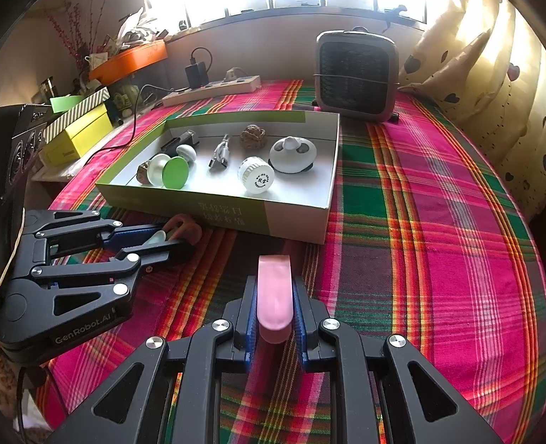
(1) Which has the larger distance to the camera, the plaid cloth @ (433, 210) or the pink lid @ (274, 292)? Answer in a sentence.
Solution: The plaid cloth, it's more distant.
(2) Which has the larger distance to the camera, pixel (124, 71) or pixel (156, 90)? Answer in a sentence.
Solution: Pixel (156, 90), it's more distant.
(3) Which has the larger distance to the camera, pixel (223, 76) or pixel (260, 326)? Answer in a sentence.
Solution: Pixel (223, 76), it's more distant.
